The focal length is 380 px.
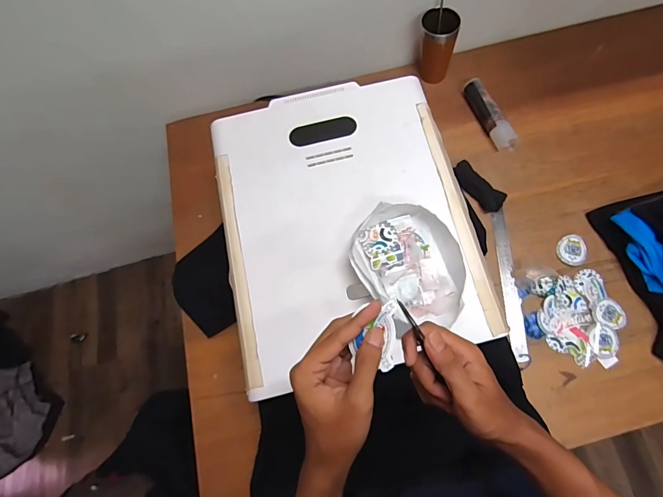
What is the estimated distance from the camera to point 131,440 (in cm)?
97.7

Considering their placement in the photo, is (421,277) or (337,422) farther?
(421,277)

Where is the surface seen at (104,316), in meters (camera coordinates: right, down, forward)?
(-0.941, 0.287, 1.693)

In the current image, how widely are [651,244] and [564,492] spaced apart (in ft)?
1.80

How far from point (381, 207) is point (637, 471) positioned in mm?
1438

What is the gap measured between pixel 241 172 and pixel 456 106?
51.8 centimetres

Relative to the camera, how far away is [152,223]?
1.88m

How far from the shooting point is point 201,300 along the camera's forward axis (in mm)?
802

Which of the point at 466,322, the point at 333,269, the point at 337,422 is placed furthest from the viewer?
the point at 333,269

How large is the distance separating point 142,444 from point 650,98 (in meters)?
1.45

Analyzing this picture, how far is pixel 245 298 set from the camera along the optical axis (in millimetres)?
615

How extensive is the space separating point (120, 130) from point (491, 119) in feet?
5.02

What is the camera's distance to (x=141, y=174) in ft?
5.88

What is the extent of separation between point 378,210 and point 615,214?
1.658 feet

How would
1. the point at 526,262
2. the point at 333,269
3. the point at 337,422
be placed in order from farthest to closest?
the point at 526,262 > the point at 333,269 > the point at 337,422

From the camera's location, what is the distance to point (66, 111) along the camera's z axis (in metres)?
1.58

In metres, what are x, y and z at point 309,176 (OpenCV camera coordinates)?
(-0.035, -0.126, 0.671)

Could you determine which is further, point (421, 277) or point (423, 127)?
point (423, 127)

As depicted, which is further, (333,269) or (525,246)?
(525,246)

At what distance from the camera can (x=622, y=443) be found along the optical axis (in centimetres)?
124.9

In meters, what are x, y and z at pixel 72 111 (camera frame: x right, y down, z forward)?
(-1.003, -0.539, 1.592)

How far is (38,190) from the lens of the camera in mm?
1630

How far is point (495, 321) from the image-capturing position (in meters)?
0.56
